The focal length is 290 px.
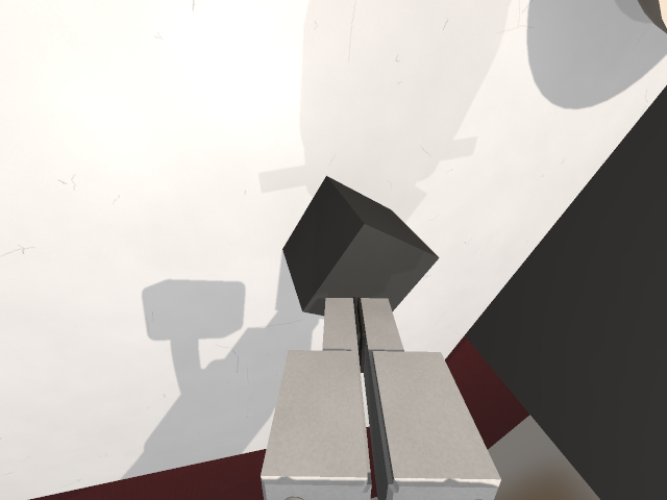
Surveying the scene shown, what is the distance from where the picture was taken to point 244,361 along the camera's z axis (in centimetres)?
23.3

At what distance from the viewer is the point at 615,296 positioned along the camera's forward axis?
44.7cm

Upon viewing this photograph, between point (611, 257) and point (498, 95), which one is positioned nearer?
point (498, 95)

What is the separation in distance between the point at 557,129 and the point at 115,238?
0.277 meters

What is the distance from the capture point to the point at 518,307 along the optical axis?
0.575 meters

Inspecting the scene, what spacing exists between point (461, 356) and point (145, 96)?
2.478m

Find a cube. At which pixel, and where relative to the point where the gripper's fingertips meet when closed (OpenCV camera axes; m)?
(352, 250), offset (-0.002, -0.030, -0.005)

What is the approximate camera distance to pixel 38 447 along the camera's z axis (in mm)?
214

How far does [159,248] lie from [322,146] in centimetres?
10.3

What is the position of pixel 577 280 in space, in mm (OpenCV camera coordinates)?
(416, 52, 491)

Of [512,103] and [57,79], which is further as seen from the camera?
[512,103]

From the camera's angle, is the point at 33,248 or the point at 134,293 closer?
the point at 33,248

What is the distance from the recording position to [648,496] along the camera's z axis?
39.7cm

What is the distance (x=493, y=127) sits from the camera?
0.587ft

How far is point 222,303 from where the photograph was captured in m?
0.191

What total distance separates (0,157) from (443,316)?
318mm

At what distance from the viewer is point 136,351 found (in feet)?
0.627

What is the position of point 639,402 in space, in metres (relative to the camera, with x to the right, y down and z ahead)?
(0.438, 0.219, 0.413)
